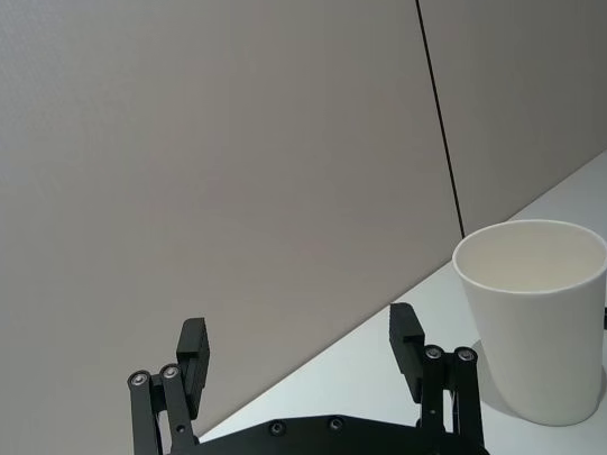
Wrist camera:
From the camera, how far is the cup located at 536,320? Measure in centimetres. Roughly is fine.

25

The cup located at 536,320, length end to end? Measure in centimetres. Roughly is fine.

13

